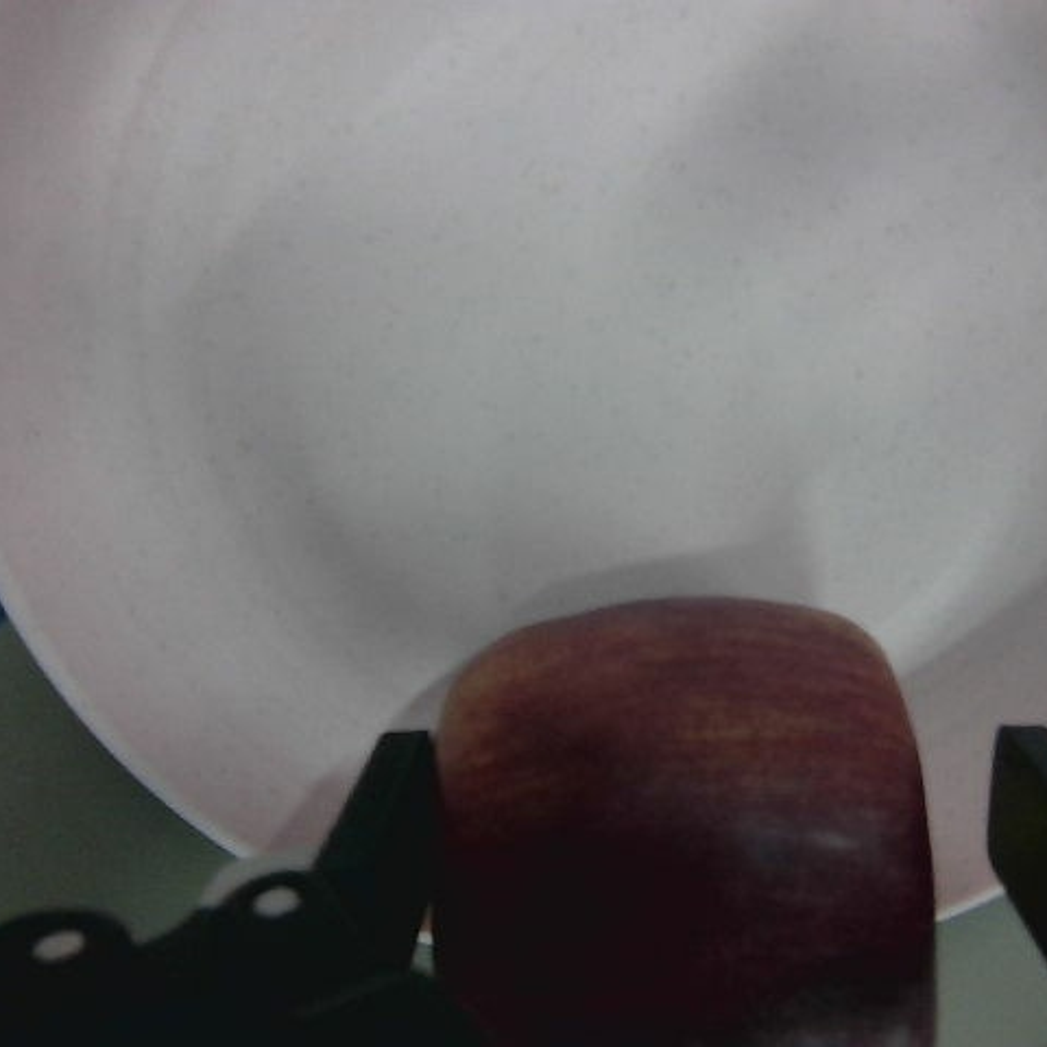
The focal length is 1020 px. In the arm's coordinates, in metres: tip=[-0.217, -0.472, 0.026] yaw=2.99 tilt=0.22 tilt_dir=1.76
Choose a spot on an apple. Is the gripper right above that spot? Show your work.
Apple: at (686, 840)
Where the gripper would land: (710, 767)
Offset right in the image: about -0.008 m
Offset up in the image: about 0.019 m (measured in the arm's xy plane; from this camera angle, the point appears below the landing spot)
Image right, in the arm's axes = (cos(yaw), sin(yaw)) = (cos(2.99), sin(2.99)) = (-0.989, 0.151)
Image up, in the arm's axes = (-sin(yaw), cos(yaw)) = (-0.151, -0.989)
Move = offset right * image right + offset up * image up = -0.008 * (-0.989, 0.151) + 0.019 * (-0.151, -0.989) = (0.005, -0.020) m
Goal = tip + move = (-0.217, -0.472) + (0.005, -0.020) = (-0.212, -0.492) m
Length of the move = sqrt(0.005^2 + (-0.020)^2) = 0.021 m
Lined up (within 0.02 m)? 0.021 >= 0.02, so no
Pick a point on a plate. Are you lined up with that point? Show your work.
Plate: at (374, 337)
Where the gripper would land: (710, 767)
Offset right in the image: about -0.048 m
Offset up in the image: about 0.064 m
Image right, in the arm's axes = (cos(yaw), sin(yaw)) = (cos(2.99), sin(2.99)) = (-0.989, 0.151)
Image up, in the arm's axes = (-sin(yaw), cos(yaw)) = (-0.151, -0.989)
Move = offset right * image right + offset up * image up = -0.048 * (-0.989, 0.151) + 0.064 * (-0.151, -0.989) = (0.038, -0.071) m
Goal = tip + move = (-0.217, -0.472) + (0.038, -0.071) = (-0.179, -0.543) m
Length of the move = sqrt(0.038^2 + (-0.071)^2) = 0.081 m
Lined up (within 0.02 m)? 0.081 >= 0.02, so no
